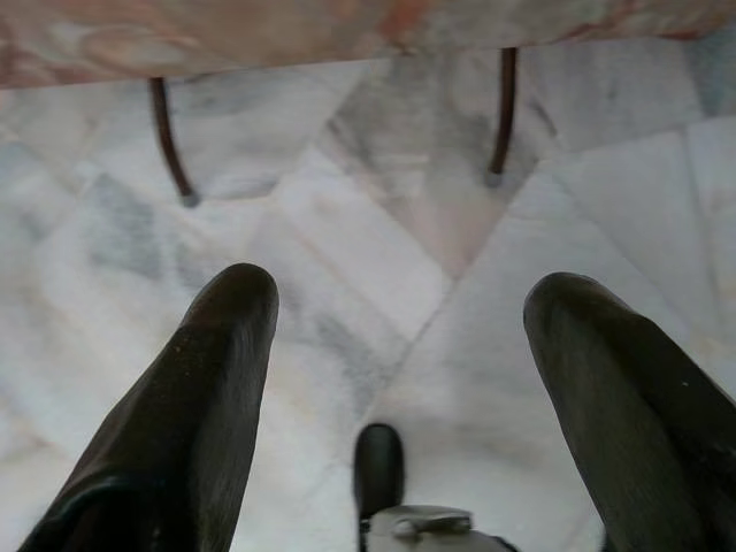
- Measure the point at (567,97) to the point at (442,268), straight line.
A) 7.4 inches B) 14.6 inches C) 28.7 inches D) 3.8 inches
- B
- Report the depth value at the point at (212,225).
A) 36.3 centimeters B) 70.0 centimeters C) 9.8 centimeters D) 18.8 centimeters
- B
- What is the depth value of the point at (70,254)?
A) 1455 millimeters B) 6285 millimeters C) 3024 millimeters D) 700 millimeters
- D
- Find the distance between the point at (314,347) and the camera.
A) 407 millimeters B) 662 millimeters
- B
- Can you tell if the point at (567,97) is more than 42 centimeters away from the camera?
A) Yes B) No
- A
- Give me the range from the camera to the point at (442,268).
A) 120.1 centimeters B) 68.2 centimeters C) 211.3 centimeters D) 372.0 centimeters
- B
